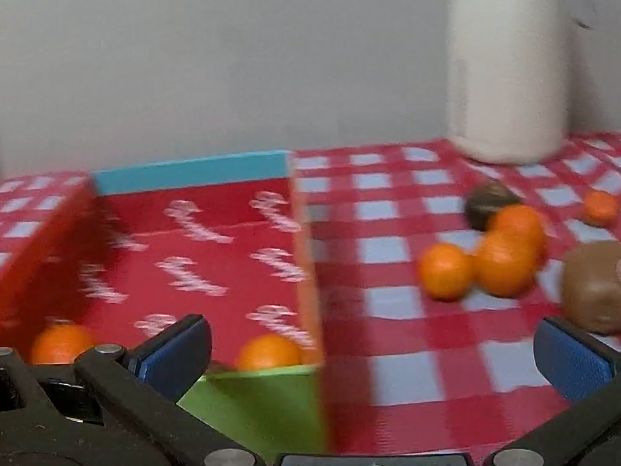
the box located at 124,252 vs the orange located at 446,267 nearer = orange
